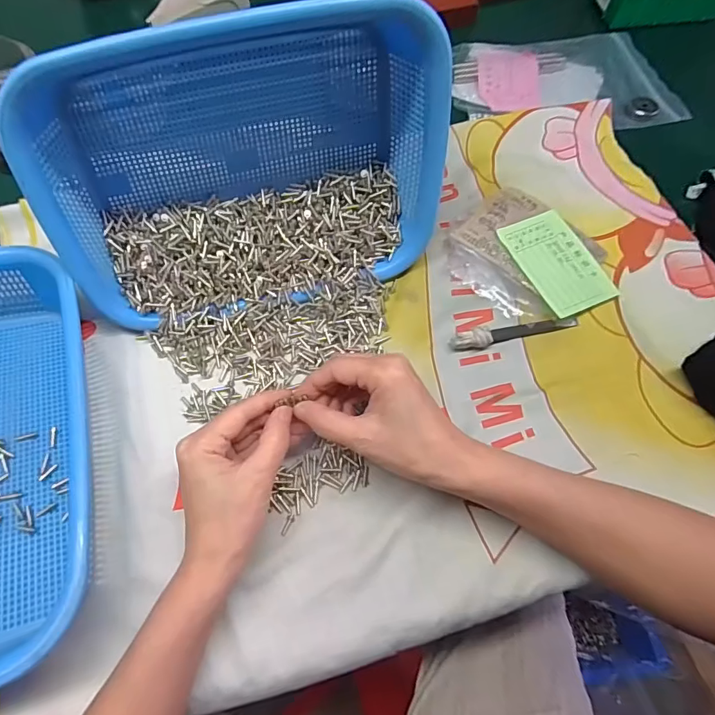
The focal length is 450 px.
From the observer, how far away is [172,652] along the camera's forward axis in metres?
0.237

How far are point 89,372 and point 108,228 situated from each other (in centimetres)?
12.2

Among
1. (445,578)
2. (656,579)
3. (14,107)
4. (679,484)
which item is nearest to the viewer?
(14,107)

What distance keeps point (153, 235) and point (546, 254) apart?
1.103 feet

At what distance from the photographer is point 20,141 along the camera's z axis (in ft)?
0.790

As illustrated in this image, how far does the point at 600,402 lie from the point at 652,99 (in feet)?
1.209

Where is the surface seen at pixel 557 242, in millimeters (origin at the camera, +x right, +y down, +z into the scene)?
(170, -101, 414)

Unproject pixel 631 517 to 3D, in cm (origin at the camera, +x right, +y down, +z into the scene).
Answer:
(15.1, 8.9, 27.9)

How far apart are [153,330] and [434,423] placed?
239 millimetres

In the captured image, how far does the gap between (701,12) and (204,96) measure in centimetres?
60.9

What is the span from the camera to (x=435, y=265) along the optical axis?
412 millimetres

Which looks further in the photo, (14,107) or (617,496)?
(617,496)

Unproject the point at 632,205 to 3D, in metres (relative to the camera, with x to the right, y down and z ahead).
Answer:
(0.255, -0.146, 0.457)

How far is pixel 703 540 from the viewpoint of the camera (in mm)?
281

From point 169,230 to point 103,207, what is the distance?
5.6 centimetres

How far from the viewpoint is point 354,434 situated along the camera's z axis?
27.8cm

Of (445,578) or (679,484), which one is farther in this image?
(679,484)

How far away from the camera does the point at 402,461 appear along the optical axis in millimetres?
274

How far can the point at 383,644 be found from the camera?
0.958 feet

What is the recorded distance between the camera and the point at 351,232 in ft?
1.268

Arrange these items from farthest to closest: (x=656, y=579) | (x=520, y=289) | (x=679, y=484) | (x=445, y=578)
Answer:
(x=520, y=289)
(x=679, y=484)
(x=445, y=578)
(x=656, y=579)

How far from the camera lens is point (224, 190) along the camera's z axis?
0.361 metres

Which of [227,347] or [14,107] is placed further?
[227,347]
